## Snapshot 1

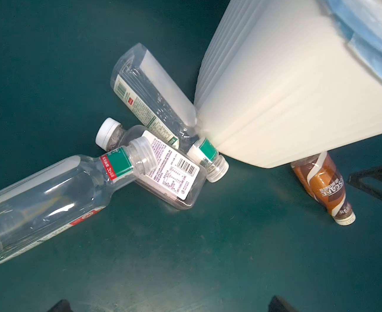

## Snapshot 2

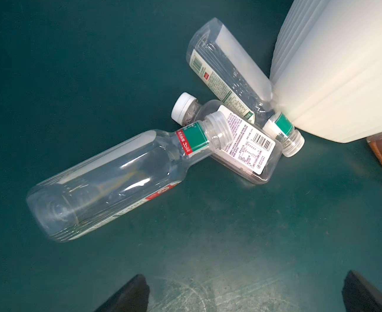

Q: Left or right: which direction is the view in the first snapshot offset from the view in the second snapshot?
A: right
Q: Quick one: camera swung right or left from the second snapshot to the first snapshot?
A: right
